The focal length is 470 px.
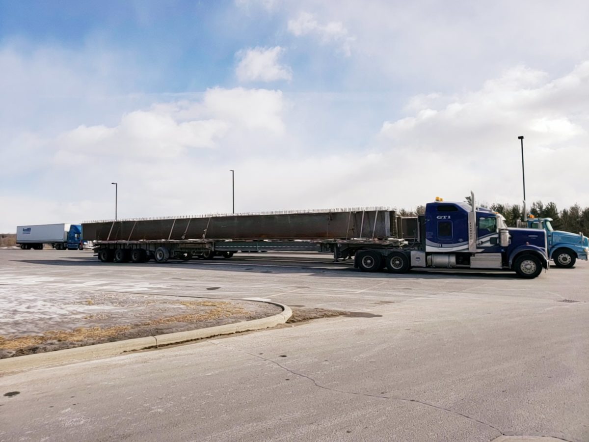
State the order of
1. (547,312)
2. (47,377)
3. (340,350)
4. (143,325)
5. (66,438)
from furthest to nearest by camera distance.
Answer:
1. (547,312)
2. (143,325)
3. (340,350)
4. (47,377)
5. (66,438)

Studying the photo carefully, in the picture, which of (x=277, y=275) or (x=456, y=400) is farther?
(x=277, y=275)

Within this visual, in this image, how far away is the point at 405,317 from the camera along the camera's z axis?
10.0 m

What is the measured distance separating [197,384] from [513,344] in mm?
4918

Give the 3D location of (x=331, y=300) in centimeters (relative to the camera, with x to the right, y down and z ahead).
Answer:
(103, 221, 1304)

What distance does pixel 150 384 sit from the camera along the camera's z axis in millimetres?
5484

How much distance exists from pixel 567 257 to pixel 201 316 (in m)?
21.0

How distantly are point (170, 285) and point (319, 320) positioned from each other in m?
9.01

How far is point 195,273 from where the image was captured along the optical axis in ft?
72.2

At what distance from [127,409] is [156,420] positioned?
0.48m

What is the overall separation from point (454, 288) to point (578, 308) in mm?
4795

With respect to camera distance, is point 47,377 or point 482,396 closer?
point 482,396

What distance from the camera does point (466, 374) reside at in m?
5.70

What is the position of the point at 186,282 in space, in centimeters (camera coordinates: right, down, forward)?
(-423, 239, 1833)

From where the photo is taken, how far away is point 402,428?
13.7 feet

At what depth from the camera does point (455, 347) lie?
23.4 feet

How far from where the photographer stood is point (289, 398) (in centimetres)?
495

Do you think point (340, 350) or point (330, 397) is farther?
point (340, 350)

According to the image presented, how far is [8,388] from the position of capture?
5480 millimetres

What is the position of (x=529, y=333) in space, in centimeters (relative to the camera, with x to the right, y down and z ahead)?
(408, 195, 812)

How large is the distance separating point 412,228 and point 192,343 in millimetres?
16248

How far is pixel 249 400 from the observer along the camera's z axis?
4.92 m

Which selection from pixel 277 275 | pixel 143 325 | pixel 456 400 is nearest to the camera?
pixel 456 400
